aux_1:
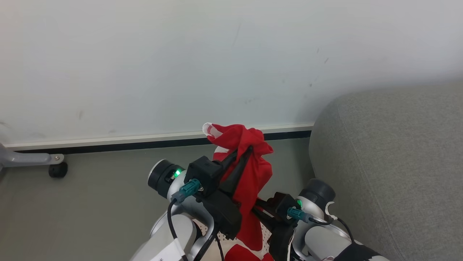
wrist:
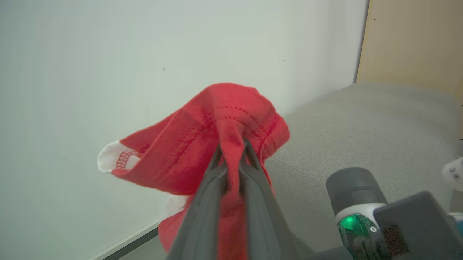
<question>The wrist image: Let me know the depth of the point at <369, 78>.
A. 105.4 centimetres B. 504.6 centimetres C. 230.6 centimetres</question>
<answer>A</answer>
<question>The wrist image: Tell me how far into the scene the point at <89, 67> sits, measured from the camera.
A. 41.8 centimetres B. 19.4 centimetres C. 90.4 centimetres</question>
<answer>A</answer>
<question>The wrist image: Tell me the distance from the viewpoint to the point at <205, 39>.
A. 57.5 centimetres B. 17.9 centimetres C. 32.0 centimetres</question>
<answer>A</answer>
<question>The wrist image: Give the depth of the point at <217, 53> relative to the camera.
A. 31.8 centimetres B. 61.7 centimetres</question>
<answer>B</answer>
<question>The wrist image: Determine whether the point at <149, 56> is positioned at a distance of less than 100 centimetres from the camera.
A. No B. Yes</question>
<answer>B</answer>
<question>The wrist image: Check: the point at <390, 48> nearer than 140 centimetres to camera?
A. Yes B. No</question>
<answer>A</answer>
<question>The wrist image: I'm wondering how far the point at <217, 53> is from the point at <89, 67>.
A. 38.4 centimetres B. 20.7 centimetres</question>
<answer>A</answer>
